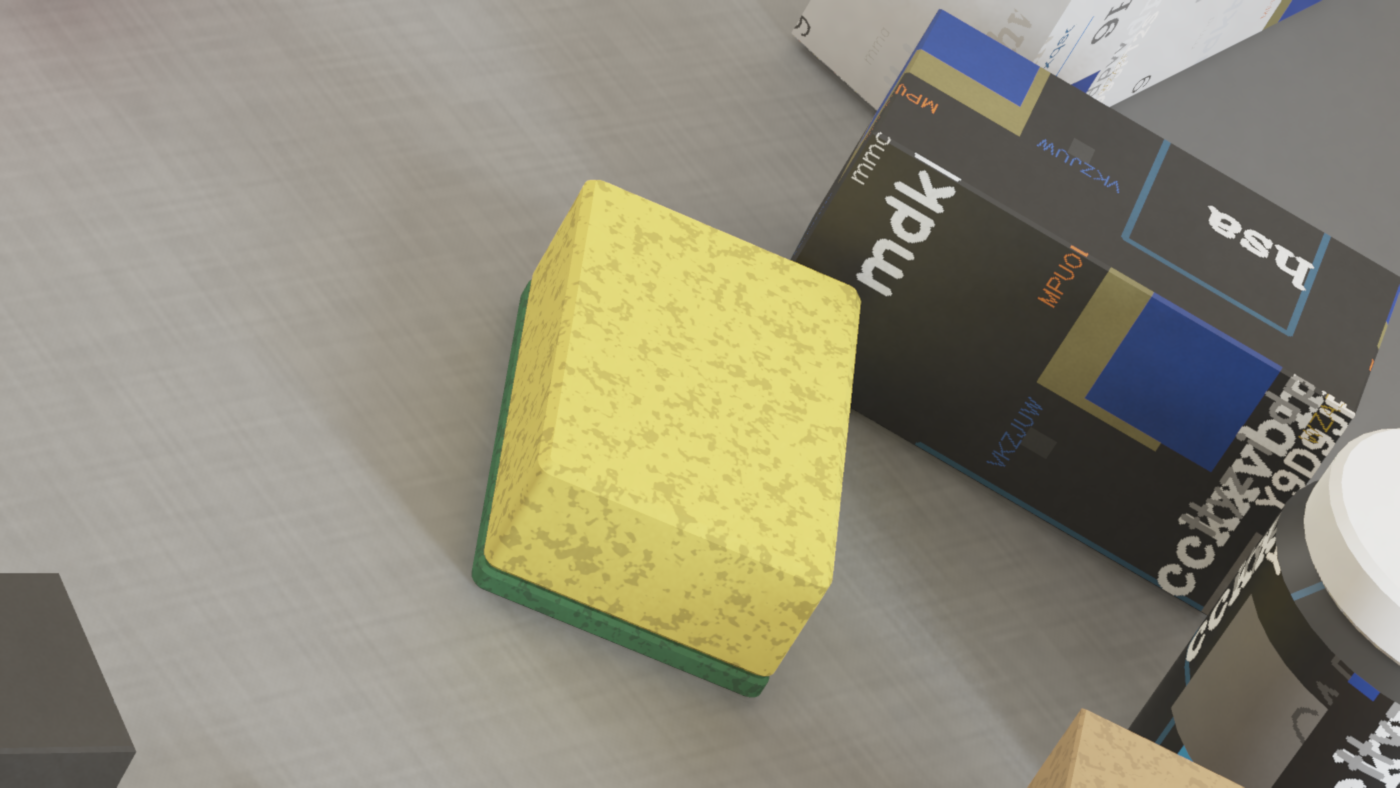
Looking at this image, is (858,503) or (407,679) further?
(858,503)

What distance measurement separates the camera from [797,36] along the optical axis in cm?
147.2

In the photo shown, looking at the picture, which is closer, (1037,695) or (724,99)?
(1037,695)

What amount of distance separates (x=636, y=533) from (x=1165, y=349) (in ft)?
0.494

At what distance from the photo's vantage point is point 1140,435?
1.352 metres

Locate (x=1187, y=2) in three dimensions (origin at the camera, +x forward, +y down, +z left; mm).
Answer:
(1499, -100, -124)

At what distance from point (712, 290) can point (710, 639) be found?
0.290ft

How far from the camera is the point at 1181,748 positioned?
127.9 cm

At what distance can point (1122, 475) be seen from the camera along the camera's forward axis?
1.359 m

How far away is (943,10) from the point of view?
1.378 meters

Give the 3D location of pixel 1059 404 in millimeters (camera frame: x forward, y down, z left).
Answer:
(1354, 2, -83)

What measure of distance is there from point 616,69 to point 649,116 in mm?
17

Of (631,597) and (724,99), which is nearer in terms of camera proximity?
(631,597)

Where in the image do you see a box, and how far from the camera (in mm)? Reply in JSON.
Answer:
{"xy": [1091, 313], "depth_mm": 1338}

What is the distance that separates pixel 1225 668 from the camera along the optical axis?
49.92 inches

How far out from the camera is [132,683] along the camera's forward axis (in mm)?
1200

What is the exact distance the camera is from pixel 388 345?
131.6cm

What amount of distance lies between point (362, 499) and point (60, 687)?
0.166 m
